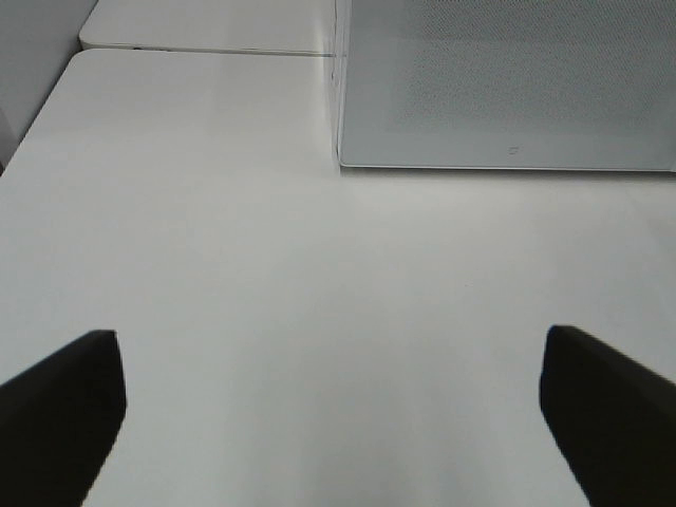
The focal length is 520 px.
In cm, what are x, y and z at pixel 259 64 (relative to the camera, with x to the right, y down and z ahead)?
(-9.7, -21.0, 66.3)

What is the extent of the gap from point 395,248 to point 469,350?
11.1cm

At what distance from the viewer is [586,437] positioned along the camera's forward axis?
0.342 ft

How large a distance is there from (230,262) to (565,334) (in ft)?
1.209

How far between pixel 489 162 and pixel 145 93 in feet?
1.310

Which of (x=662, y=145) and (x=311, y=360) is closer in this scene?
(x=311, y=360)

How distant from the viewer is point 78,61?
65.6 cm

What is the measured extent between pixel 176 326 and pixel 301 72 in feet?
1.233

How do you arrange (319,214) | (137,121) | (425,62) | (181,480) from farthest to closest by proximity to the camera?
(137,121) > (319,214) > (425,62) > (181,480)

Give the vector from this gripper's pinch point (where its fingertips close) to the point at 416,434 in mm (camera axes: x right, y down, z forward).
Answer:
(55, 108, 237)

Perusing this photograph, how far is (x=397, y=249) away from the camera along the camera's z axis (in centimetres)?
46.6

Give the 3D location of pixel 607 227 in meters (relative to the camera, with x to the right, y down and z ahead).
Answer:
(0.253, -0.003, 0.489)

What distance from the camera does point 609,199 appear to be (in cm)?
51.4

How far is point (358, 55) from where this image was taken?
428 mm

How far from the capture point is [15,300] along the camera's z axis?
0.421 meters

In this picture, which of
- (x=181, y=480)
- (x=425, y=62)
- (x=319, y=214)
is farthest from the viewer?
(x=319, y=214)

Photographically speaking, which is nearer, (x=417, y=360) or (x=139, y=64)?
(x=417, y=360)

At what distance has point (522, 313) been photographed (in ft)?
1.394

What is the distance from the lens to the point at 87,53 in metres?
0.669

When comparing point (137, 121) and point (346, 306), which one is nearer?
point (346, 306)

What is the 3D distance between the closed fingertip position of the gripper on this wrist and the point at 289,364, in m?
0.280

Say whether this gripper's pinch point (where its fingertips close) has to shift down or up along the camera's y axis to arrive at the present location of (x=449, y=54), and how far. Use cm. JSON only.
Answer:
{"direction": "up", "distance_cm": 17.6}

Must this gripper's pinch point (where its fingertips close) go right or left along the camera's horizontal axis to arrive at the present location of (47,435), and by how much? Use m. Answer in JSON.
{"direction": "left", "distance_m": 0.050}

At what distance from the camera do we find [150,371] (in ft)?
1.260

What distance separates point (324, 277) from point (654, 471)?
0.365 m

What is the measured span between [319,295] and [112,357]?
31.9cm

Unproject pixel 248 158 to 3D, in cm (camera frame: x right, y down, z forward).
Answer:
(-9.1, -7.5, 54.4)
